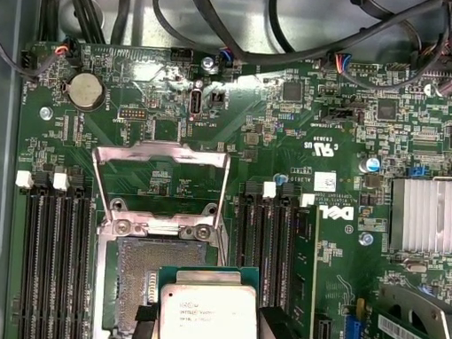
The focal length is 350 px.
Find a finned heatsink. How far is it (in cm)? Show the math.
Position in the image: (432, 218)
Endpoints: (430, 252), (432, 180)
Span in pixels = sqrt((432 - 430)^2 + (252 - 180)^2) = 72 px
True span ≈ 4.1 cm
Distance from the camera = focal length * true span / span in pixels = 350 * 4.1 / 72 = 19.9 cm
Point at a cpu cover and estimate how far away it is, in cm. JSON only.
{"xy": [160, 149], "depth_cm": 20.5}
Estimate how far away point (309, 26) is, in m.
0.224
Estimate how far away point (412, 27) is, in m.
0.203
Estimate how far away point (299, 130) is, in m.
0.210
